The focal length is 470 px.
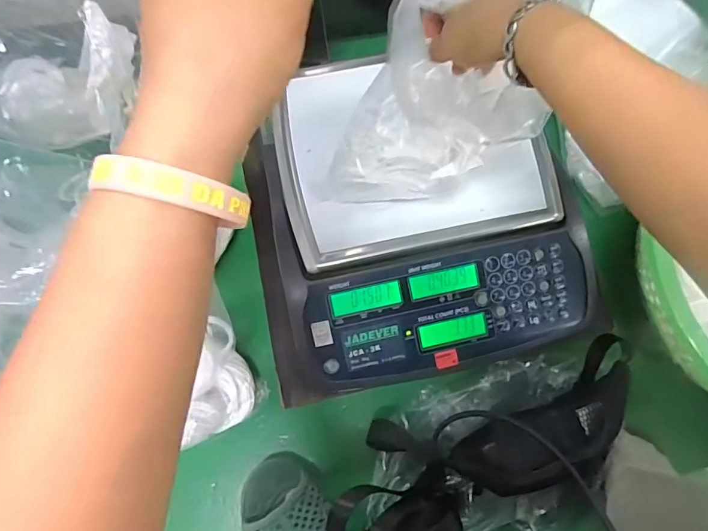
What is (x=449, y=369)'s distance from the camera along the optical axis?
51.7 centimetres

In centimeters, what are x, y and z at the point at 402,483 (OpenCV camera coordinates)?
(5.8, 25.6, 54.3)

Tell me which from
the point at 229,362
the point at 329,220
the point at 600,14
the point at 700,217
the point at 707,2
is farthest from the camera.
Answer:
the point at 707,2

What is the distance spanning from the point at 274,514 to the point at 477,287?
331mm

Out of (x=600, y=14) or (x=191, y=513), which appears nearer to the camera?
(x=191, y=513)

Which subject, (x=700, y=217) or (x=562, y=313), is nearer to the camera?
(x=700, y=217)

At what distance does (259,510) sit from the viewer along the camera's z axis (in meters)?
0.531

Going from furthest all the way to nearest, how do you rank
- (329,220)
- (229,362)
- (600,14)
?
(600,14)
(229,362)
(329,220)

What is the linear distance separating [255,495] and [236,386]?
123 mm

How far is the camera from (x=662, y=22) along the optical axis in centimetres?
58.0

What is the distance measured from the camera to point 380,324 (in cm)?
50.6

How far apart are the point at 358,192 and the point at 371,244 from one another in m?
0.057

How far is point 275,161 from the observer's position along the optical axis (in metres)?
0.530

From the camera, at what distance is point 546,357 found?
0.531 metres

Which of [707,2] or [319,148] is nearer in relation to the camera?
[319,148]

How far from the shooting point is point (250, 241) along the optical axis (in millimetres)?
636

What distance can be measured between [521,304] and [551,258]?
61 mm

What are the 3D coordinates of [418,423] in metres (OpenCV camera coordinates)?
(0.078, 0.188, 0.551)

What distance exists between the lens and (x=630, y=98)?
0.236 meters

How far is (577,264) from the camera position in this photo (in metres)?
0.505

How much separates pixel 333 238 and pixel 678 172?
0.330m

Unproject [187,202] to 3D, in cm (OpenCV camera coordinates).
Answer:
(-5.7, -2.2, 16.6)

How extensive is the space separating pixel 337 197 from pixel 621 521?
411 millimetres
